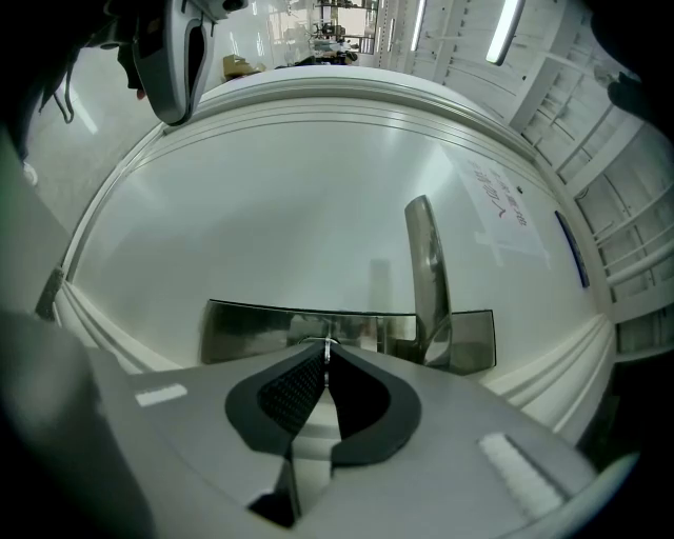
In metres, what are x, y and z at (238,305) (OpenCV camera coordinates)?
(-0.097, 0.041, 0.141)

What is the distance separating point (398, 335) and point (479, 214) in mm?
255

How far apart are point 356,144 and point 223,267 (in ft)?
1.028

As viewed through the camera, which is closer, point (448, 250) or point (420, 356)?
point (420, 356)

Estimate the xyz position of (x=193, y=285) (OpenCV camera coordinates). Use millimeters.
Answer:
(-173, 26, 153)

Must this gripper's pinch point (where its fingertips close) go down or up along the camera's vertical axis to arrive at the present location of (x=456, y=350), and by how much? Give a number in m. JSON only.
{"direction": "down", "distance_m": 0.035}

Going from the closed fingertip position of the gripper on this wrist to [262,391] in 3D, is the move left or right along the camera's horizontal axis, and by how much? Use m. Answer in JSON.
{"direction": "left", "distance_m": 0.023}

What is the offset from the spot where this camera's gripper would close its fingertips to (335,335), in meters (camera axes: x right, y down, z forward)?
(0.006, 0.009, 0.027)

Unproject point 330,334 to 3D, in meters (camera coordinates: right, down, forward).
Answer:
(-0.005, 0.061, 0.133)

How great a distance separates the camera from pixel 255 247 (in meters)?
0.174

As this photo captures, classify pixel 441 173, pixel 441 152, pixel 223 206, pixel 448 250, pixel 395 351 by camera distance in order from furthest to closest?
1. pixel 441 152
2. pixel 441 173
3. pixel 223 206
4. pixel 448 250
5. pixel 395 351

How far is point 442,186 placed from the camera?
9.04 inches

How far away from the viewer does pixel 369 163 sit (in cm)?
24.2

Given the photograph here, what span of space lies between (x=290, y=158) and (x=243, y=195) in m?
0.109

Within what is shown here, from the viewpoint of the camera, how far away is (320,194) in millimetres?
209

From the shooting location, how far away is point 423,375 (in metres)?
0.065

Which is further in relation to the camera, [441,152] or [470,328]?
[441,152]

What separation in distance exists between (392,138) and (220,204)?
368 millimetres

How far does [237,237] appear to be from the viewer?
0.180 metres

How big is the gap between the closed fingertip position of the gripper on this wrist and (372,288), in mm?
74

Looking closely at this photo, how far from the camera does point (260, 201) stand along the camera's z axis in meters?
0.204

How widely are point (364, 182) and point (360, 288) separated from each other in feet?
0.532

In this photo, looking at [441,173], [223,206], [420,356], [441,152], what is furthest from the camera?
[441,152]

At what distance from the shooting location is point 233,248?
0.570 ft

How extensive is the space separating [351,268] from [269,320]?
0.096 m

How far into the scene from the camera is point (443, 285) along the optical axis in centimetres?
9.0
